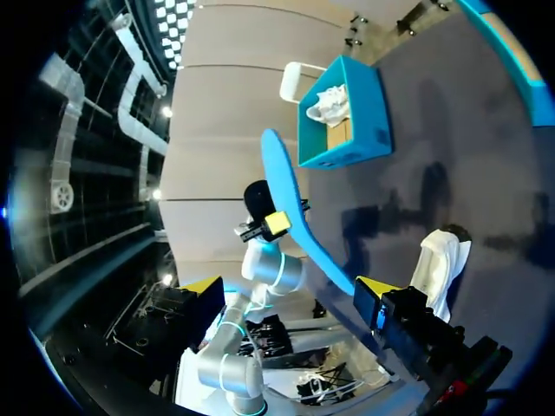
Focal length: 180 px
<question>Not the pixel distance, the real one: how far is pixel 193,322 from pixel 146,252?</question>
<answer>246.7 inches</answer>
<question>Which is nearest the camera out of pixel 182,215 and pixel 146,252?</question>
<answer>pixel 182,215</answer>
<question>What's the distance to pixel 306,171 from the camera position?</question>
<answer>73.2 inches</answer>
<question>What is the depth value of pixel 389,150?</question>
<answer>16.7 inches</answer>
